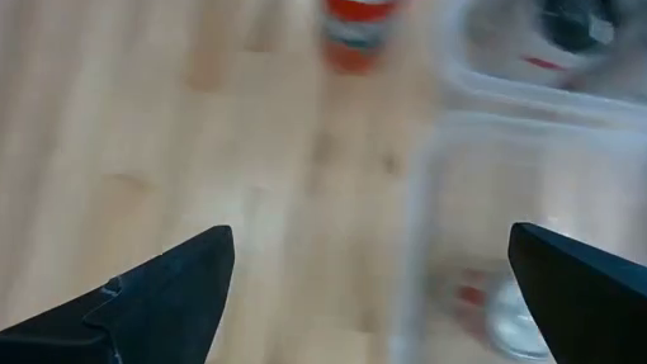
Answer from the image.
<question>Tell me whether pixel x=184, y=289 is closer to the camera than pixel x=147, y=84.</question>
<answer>yes</answer>
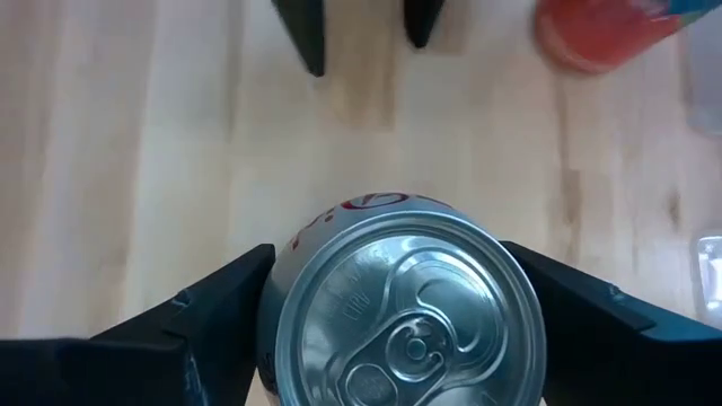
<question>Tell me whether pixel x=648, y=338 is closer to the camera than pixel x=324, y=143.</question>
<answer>yes</answer>
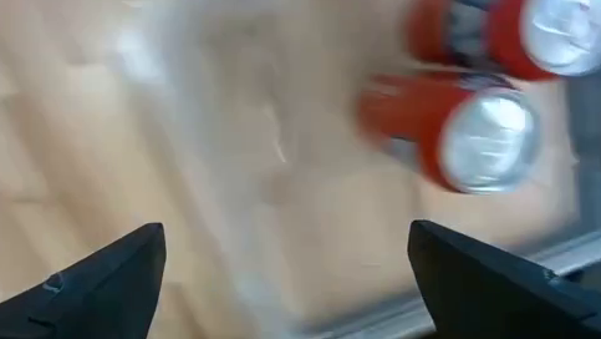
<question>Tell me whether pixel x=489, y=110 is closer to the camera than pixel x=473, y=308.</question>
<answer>no</answer>
